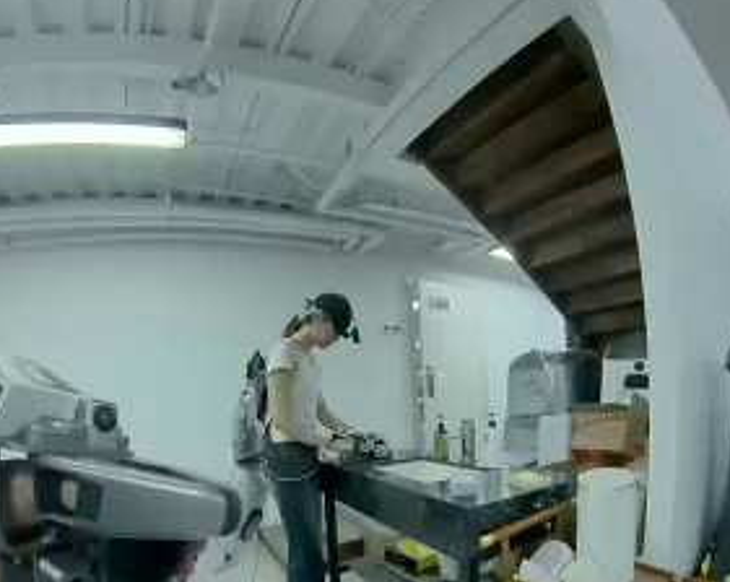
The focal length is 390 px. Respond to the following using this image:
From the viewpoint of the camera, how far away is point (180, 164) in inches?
114.64

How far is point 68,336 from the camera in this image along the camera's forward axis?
267.6 cm

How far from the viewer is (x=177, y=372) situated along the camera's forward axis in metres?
2.92

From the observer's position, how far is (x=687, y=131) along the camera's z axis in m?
1.51

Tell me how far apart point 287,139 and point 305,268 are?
1.20 m

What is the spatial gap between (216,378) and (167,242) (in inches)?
46.73

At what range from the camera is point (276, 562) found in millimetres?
2135

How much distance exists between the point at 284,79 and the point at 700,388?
2.27 meters

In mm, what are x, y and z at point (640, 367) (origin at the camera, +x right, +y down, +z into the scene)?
(1349, 288, 1671)

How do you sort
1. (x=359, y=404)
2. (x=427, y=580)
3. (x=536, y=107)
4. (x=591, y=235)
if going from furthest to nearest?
(x=359, y=404)
(x=591, y=235)
(x=536, y=107)
(x=427, y=580)

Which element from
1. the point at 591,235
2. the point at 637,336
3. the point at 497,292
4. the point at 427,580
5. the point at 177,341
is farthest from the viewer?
the point at 497,292

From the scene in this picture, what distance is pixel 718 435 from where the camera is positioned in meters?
1.14

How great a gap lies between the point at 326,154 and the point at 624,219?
2.07 meters

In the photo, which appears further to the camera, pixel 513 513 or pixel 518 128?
pixel 518 128

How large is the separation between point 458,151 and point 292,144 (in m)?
1.11

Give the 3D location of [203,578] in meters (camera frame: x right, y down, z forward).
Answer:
(-1.072, 1.710, 1.920)

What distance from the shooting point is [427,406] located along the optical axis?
3.72 m

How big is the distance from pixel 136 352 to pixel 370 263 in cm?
222.3

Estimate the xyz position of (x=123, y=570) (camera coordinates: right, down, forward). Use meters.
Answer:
(-0.152, 0.154, 0.175)

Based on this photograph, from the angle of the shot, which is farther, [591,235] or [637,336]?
[591,235]

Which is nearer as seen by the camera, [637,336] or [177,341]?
[637,336]

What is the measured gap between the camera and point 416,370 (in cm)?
380.5

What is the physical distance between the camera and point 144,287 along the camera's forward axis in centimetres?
302.7
